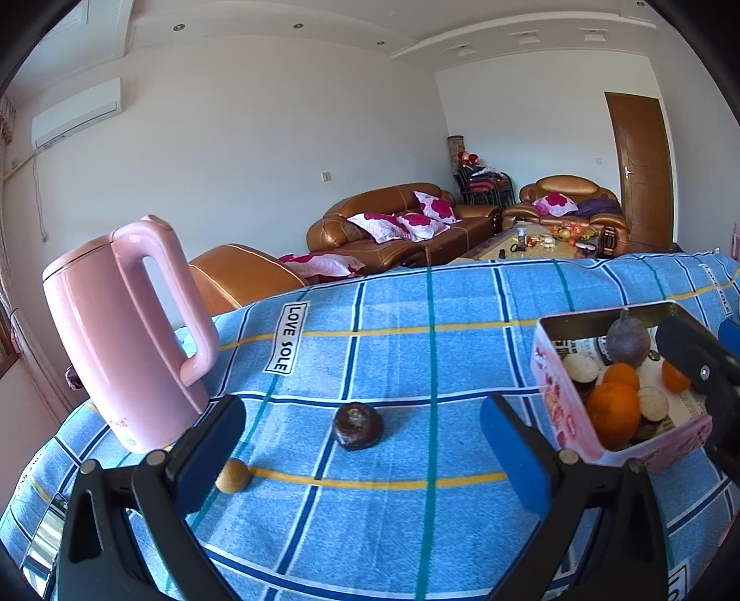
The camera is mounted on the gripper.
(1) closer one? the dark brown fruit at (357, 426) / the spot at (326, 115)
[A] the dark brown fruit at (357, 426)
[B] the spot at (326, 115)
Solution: A
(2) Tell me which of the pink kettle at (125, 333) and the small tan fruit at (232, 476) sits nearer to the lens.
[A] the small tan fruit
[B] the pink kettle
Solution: A
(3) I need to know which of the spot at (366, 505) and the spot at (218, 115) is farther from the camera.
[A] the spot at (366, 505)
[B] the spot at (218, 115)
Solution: B
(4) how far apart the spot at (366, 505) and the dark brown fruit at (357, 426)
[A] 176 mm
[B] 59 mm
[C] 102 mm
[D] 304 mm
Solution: B
